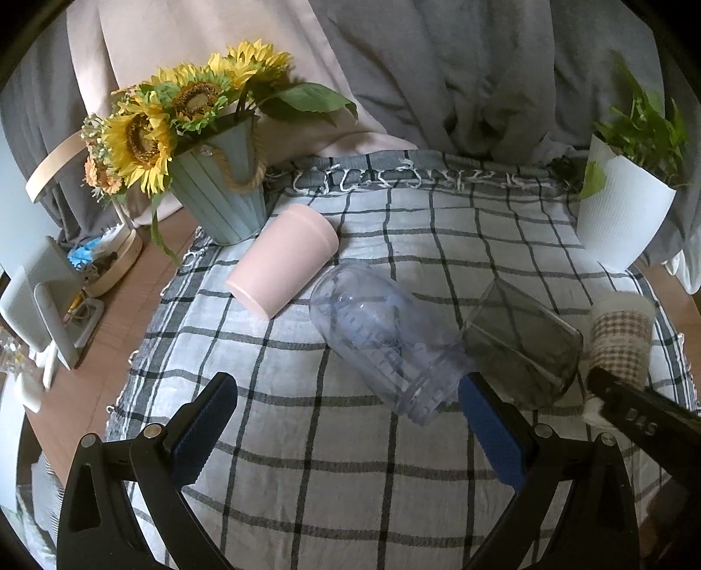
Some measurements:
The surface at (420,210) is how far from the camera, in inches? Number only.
13.4
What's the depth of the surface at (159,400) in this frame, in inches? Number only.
8.4
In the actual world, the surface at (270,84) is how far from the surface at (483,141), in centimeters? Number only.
33.3
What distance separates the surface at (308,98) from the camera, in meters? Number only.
0.262
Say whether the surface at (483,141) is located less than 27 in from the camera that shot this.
Yes.
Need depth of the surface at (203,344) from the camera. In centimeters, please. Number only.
24.9
